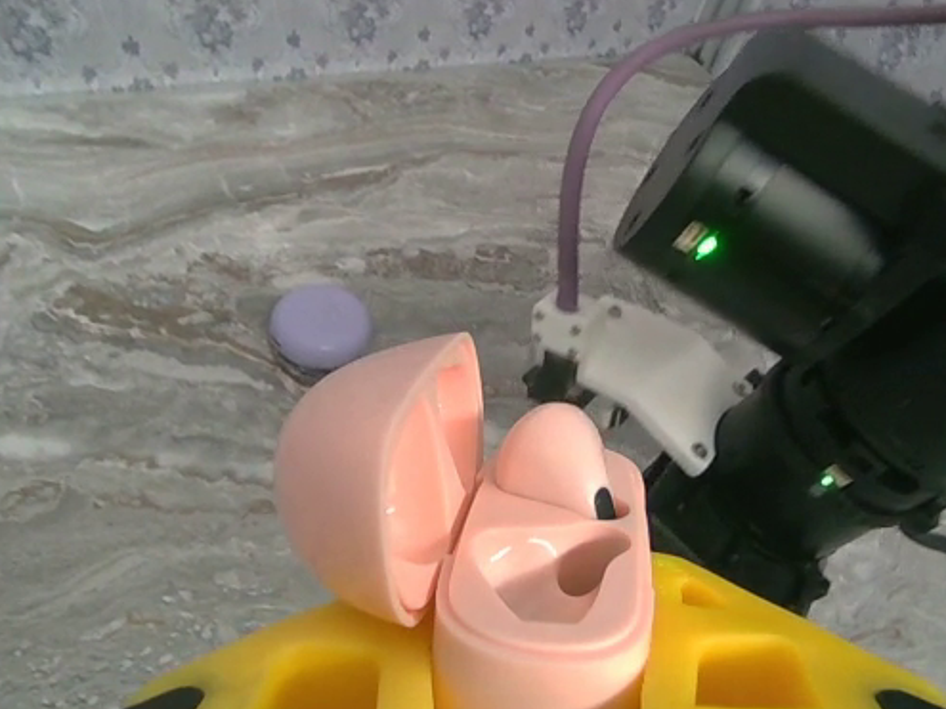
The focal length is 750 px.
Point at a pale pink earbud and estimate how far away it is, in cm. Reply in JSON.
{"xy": [555, 453], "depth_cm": 7.4}
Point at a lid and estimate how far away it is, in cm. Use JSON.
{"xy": [381, 448], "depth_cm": 6.0}
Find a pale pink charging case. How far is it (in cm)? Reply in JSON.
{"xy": [406, 524], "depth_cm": 6.5}
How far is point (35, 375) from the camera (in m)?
0.332
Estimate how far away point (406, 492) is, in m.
0.065
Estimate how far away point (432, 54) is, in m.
0.638
